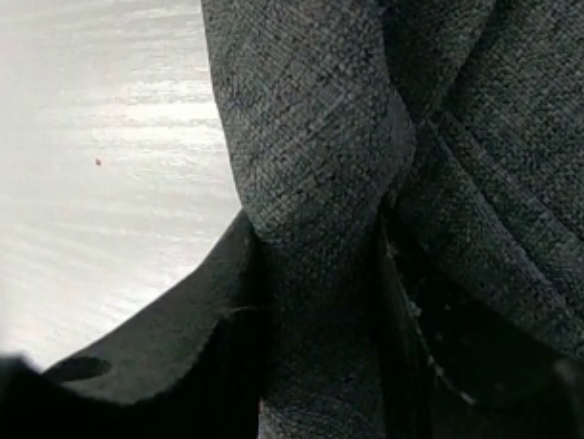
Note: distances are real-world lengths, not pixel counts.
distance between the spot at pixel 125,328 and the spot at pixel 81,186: 142mm
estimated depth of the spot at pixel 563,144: 123mm
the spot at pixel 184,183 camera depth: 196mm
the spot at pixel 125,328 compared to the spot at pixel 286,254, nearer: the spot at pixel 125,328
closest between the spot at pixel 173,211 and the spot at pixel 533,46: the spot at pixel 533,46
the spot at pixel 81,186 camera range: 229mm
